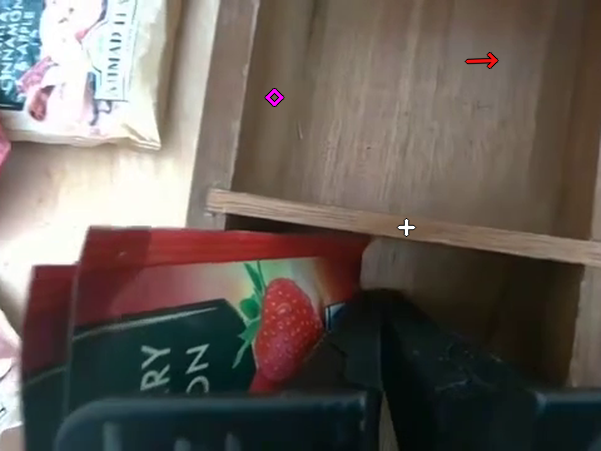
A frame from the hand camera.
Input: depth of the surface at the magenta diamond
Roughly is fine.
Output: 11 centimetres or so.
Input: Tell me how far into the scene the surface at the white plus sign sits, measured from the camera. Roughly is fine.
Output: Approximately 8 centimetres.
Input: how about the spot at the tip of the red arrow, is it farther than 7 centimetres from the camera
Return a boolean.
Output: True
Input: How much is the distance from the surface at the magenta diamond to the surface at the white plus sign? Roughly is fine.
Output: Straight line: 5 centimetres.
